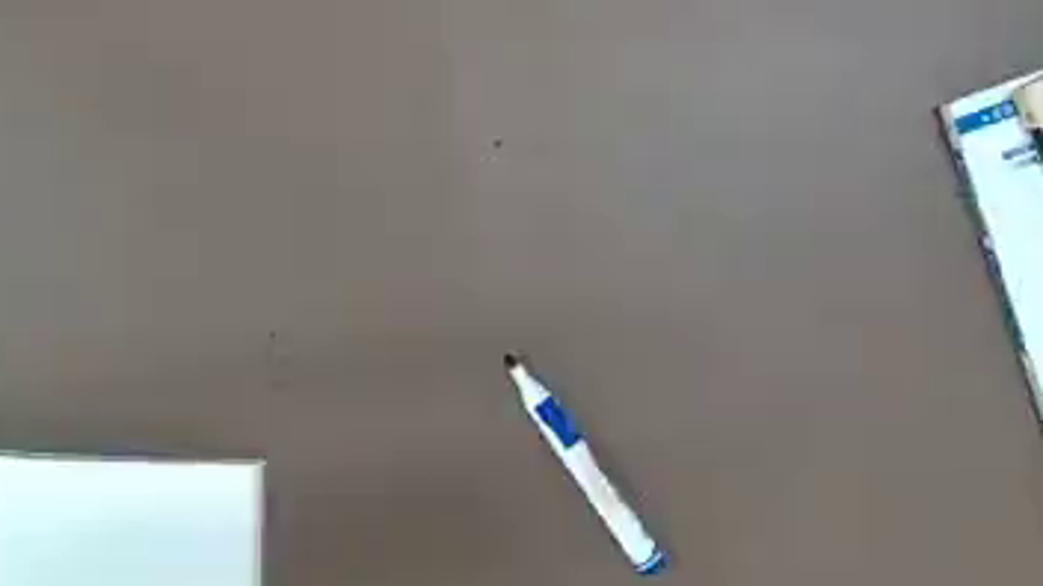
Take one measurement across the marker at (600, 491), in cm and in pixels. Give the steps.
Real size ≈ 13.6 cm
Opposite edges: (509, 357), (656, 572)
Size in the image = √((656 − 509)² + (572 − 357)²) = 260 px
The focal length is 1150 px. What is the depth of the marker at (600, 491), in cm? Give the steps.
Depth = focal length × real size ÷ size in the image = 1150 × 13.6 ÷ 260 = 60.2 cm
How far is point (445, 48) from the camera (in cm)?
60.2
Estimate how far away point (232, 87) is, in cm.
60.3
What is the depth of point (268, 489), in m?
0.608
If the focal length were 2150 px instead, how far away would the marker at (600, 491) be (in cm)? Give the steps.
Depth = focal length × real size ÷ size in the image = 2150 × 13.6 ÷ 260 = 112.5 cm
